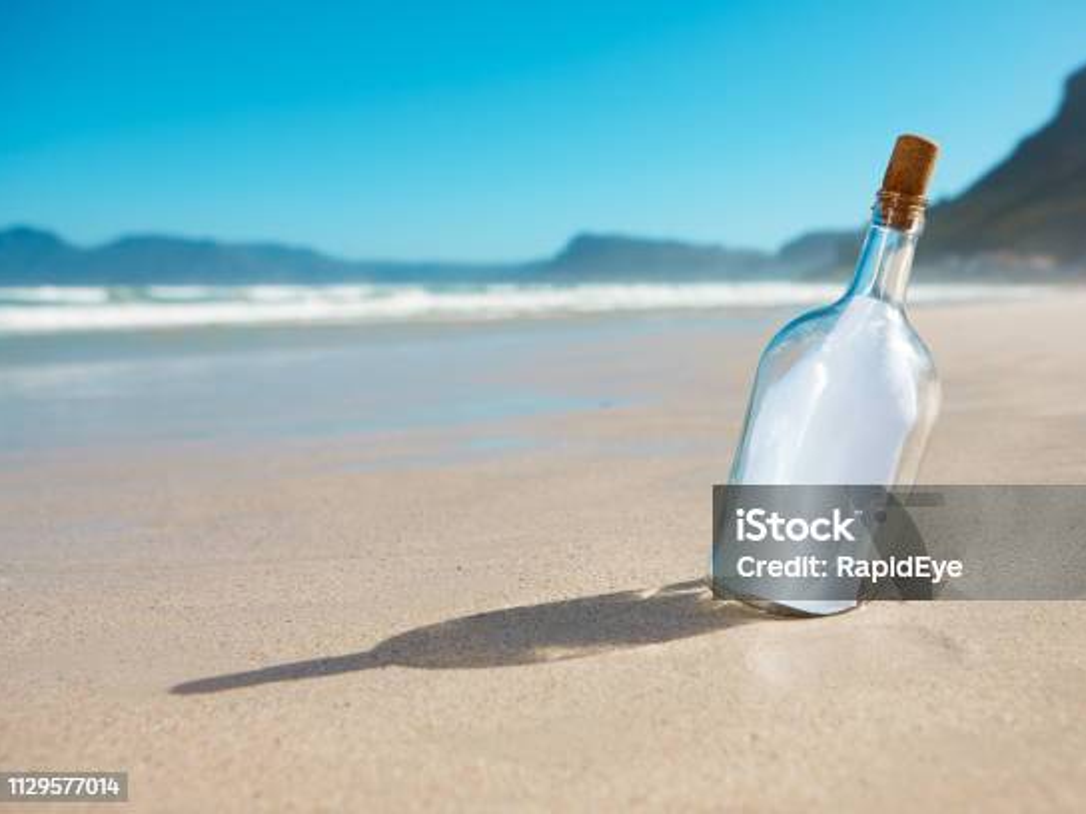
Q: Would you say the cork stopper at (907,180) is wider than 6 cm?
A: no
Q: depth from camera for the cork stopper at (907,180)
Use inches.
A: about 28.5 in
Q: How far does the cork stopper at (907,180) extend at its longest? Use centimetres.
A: about 4.6 cm
